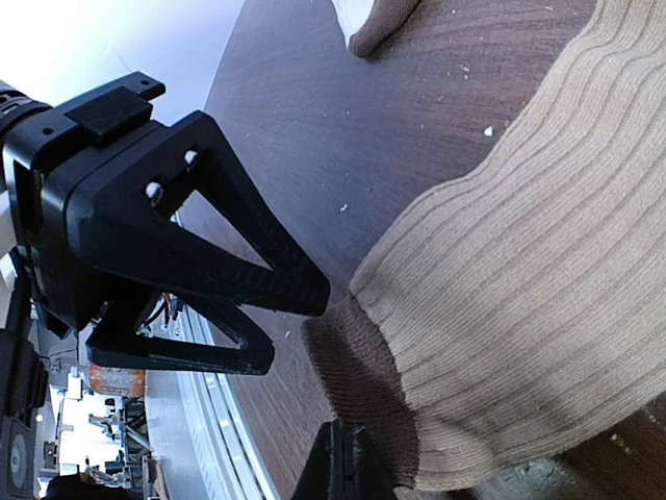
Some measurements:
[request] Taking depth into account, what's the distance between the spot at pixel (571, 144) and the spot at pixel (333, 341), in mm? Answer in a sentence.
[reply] Taking depth into account, the spot at pixel (571, 144) and the spot at pixel (333, 341) are 94 mm apart.
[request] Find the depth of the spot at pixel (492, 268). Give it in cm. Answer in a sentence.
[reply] Relative to the camera, the spot at pixel (492, 268) sits at a depth of 8.4 cm.
